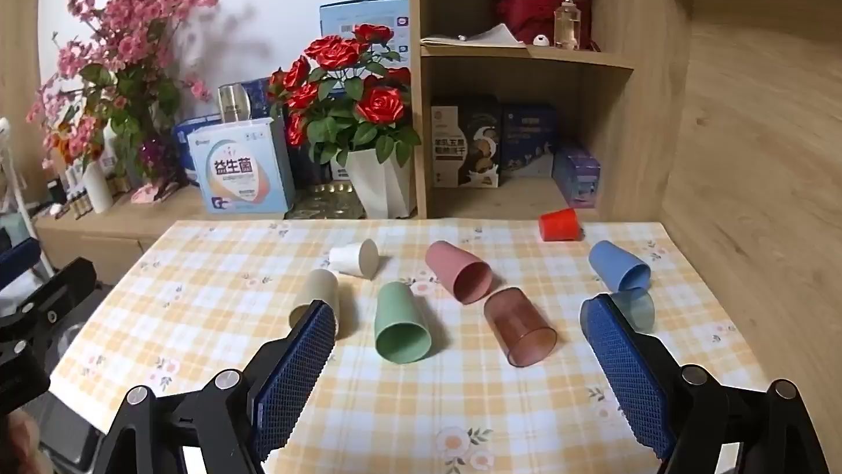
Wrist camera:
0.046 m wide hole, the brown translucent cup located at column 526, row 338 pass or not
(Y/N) N
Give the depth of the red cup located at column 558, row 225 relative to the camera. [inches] I'd say 26.2 in.
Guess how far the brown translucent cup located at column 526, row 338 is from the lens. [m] Estimated at 0.428 m.
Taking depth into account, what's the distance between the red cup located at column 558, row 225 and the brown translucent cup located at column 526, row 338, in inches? I'd say 11.5 in.
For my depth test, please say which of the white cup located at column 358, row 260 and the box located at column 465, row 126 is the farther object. The box is more distant.
